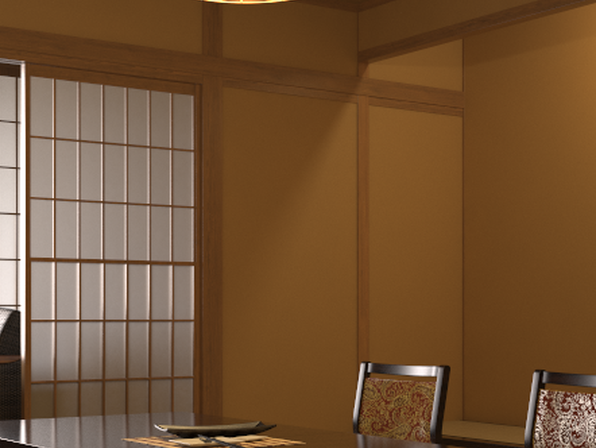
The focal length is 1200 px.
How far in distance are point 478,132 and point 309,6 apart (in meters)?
1.33

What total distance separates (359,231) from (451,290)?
80 centimetres

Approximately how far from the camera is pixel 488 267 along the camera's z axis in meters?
7.18

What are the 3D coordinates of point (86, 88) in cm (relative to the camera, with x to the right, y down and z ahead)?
(-169, -108, 959)

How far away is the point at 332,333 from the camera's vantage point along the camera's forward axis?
6.71 meters

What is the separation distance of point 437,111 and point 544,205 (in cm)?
90

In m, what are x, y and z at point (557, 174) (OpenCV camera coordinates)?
(1.44, -0.27, 6.81)

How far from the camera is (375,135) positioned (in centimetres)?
699

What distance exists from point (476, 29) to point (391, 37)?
2.13 ft

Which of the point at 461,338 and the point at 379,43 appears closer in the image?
the point at 379,43

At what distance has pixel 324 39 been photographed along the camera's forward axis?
22.3 feet

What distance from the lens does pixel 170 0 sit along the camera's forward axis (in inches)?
244

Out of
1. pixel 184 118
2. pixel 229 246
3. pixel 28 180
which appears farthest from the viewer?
pixel 184 118

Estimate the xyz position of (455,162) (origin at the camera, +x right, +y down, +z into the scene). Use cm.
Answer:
(95, -37, 736)

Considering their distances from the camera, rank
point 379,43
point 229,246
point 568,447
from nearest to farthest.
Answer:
point 568,447, point 229,246, point 379,43

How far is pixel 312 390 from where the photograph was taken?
21.7 feet

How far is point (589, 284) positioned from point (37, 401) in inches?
155

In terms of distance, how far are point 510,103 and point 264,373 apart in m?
2.17

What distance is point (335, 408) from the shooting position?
6.69 meters

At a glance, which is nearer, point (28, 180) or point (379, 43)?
point (28, 180)

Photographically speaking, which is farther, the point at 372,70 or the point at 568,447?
the point at 372,70

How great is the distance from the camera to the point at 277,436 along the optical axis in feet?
12.0

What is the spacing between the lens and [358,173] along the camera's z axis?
6.88m
